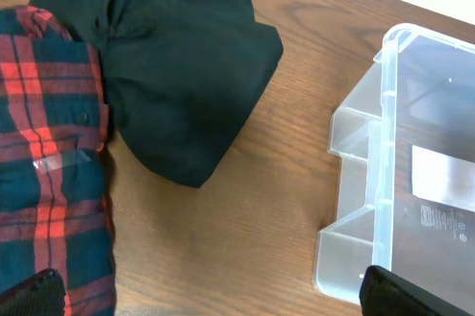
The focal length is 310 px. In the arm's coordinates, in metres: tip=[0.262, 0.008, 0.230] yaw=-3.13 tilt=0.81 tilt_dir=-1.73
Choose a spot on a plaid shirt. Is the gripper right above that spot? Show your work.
Plaid shirt: at (2, 109)
Spot straight below the gripper: (163, 282)
Gap right in the picture ~ -0.150 m
Gap up in the picture ~ 0.140 m
Picture right, in the arm's axes = (cos(yaw), sin(yaw)) = (cos(-3.13), sin(-3.13)) = (-1.000, -0.012)
Picture up, in the arm's axes = (-sin(yaw), cos(yaw)) = (0.012, -1.000)
Move = gap right * picture right + gap up * picture up = -0.150 * (-1.000, -0.012) + 0.140 * (0.012, -1.000) = (0.152, -0.138) m
Target = tip + move = (0.262, 0.008) + (0.152, -0.138) = (0.414, -0.130) m
Length of the move = sqrt(0.152**2 + (-0.138)**2) = 0.205 m
Lined up (within 0.02 m)? 0.205 >= 0.02, so no
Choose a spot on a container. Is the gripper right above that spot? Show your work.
Container: at (420, 129)
Spot straight below the gripper: (163, 282)
Gap right in the picture ~ 0.331 m
Gap up in the picture ~ 0.196 m
Picture right, in the arm's axes = (cos(yaw), sin(yaw)) = (cos(-3.13), sin(-3.13)) = (-1.000, -0.012)
Picture up, in the arm's axes = (-sin(yaw), cos(yaw)) = (0.012, -1.000)
Move = gap right * picture right + gap up * picture up = 0.331 * (-1.000, -0.012) + 0.196 * (0.012, -1.000) = (-0.329, -0.200) m
Target = tip + move = (0.262, 0.008) + (-0.329, -0.200) = (-0.067, -0.192) m
Length of the move = sqrt((-0.329)**2 + (-0.200)**2) = 0.385 m
Lined up (within 0.02 m)? 0.385 >= 0.02, so no
